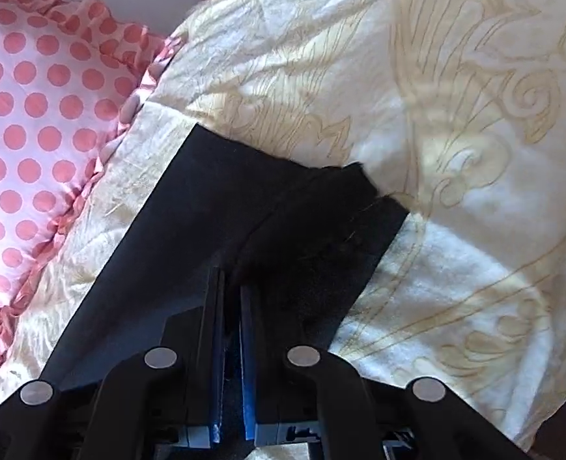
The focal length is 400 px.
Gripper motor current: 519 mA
<question>Are the camera and the surface at (465, 120) separated by more than 20 centimeters? True or false?</question>
<answer>false</answer>
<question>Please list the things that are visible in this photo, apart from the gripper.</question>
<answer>Black cloth item, cream patterned fabric, pink polka-dot fabric</answer>
<question>Please report the distance between the lens and the cream quilt at (493, 79). Roughly is fine.</question>
<answer>The camera is 14 centimeters from the cream quilt at (493, 79).</answer>
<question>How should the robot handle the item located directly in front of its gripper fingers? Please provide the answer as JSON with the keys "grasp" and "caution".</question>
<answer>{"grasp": "pinch a raised fold or edge gently between the fingers", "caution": "lift slowly and avoid catching the material underneath"}</answer>
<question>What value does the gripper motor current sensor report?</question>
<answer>The gripper motor current sensor reports 519 mA.</answer>
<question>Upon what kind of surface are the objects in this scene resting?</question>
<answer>They are resting on a cream fabric cover with a yellowish swirling pattern.</answer>
<question>distance between the surface at (465, 120) and the cream quilt at (493, 79)? Roughly is fine.</question>
<answer>About 2 centimeters.</answer>
